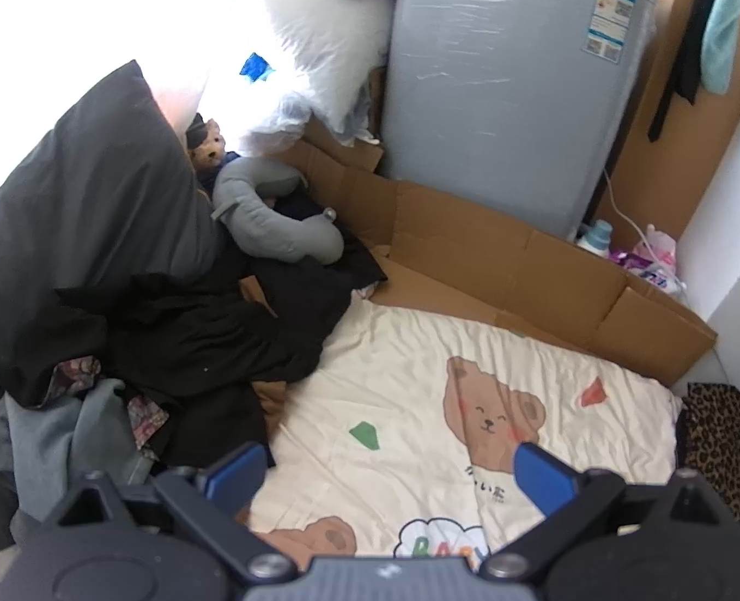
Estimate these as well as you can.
the surface at column 139, row 265 camera range (meters)	0.582
the surface at column 458, row 429 camera range (meters)	0.669
the surface at column 95, row 240 camera range (meters)	0.493
